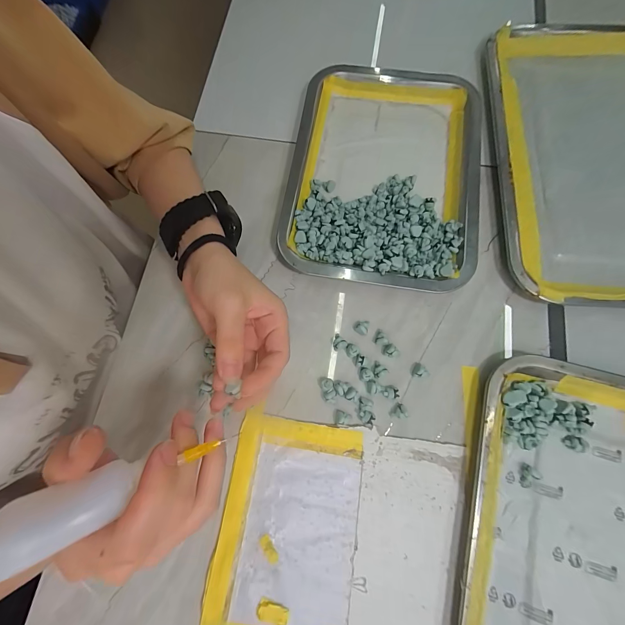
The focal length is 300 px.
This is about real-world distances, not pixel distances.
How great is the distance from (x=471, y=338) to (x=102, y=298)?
33.9 centimetres

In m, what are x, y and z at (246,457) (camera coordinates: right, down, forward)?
(-0.057, 0.125, 0.257)

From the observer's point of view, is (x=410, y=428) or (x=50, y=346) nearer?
(x=50, y=346)

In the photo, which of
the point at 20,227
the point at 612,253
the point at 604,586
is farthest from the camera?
the point at 612,253

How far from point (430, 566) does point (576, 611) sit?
111 mm

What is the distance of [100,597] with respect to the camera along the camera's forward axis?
0.758 ft

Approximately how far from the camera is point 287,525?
242 millimetres

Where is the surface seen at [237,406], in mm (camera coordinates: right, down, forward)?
(-50, 63, 200)

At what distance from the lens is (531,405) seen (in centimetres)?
26.5

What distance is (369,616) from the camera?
0.750 ft

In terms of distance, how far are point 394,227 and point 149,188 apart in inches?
9.66

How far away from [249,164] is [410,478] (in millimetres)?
369

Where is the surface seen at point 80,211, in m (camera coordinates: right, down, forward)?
(-0.184, -0.081, 0.234)

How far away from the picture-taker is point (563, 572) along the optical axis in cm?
23.8

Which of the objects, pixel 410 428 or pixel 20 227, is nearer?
pixel 20 227

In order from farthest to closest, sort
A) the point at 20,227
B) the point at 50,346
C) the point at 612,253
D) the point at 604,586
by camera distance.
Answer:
the point at 612,253 → the point at 604,586 → the point at 50,346 → the point at 20,227

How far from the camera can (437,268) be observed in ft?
0.954

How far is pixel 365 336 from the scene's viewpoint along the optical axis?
288 millimetres

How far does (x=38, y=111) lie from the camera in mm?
185

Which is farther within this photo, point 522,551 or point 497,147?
point 497,147

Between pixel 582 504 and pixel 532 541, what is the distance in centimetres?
5.3

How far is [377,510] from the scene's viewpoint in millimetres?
248
